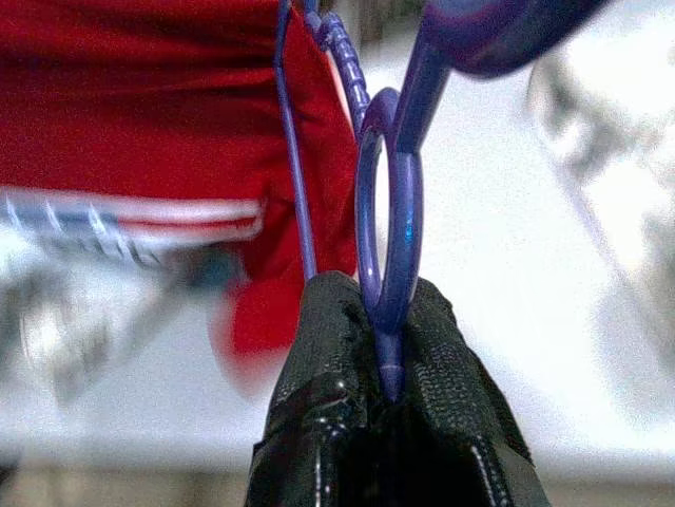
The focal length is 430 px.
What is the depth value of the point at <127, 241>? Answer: Approximately 25.3 cm.
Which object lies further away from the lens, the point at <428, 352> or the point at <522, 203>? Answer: The point at <522, 203>.
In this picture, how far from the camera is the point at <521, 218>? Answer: Approximately 32.2 cm.
